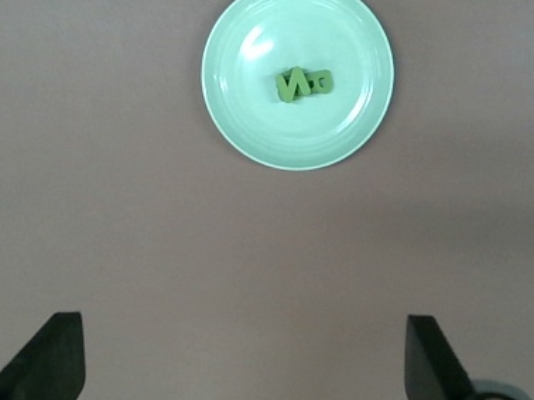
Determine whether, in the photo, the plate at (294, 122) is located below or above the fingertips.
above
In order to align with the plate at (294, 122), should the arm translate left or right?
right
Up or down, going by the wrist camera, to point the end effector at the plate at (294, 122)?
up
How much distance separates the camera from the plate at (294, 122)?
0.600 m
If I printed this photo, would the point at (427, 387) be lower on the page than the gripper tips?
yes
